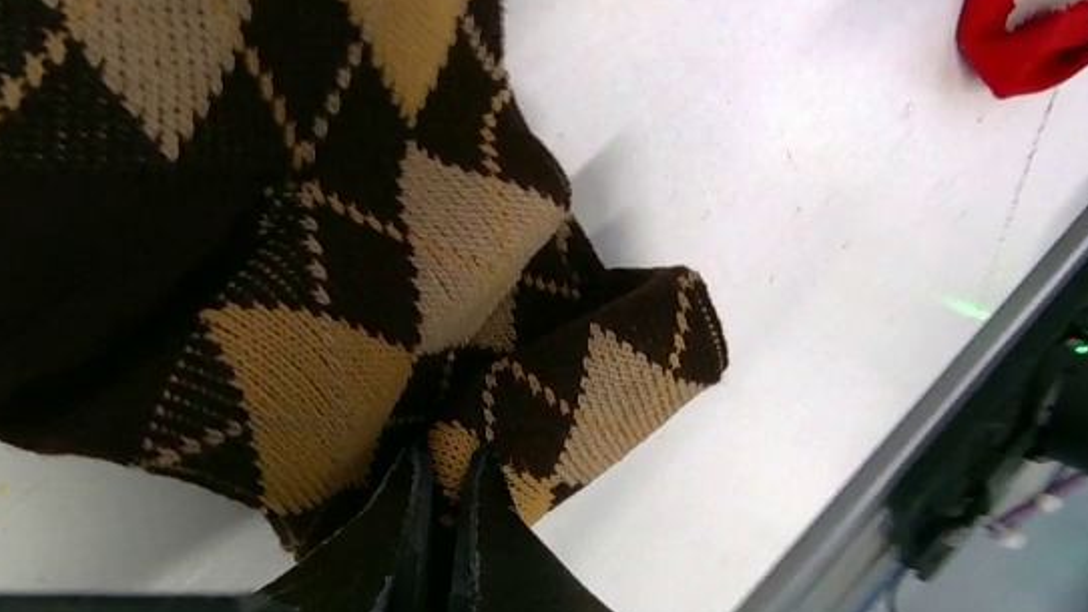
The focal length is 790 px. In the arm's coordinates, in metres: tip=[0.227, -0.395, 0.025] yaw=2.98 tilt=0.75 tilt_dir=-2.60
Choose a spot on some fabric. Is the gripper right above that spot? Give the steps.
Fabric: at (272, 245)
Spot straight below the gripper: (416, 432)
Offset right in the picture ≈ -0.032 m
Offset up in the picture ≈ 0.048 m
Picture right, in the arm's axes = (cos(yaw), sin(yaw)) = (cos(2.98), sin(2.98)) = (-0.987, 0.161)
Picture up, in the arm's axes = (-sin(yaw), cos(yaw)) = (-0.161, -0.987)
Move = offset right · picture right + offset up · picture up = -0.032 · (-0.987, 0.161) + 0.048 · (-0.161, -0.987) = (0.024, -0.053) m
New position = tip + move = (0.227, -0.395) + (0.024, -0.053) = (0.251, -0.448) m
Length of the move = √(0.024² + (-0.053)²) = 0.058 m
Lined up (within 0.02 m)? 0.058 ≥ 0.02, so no
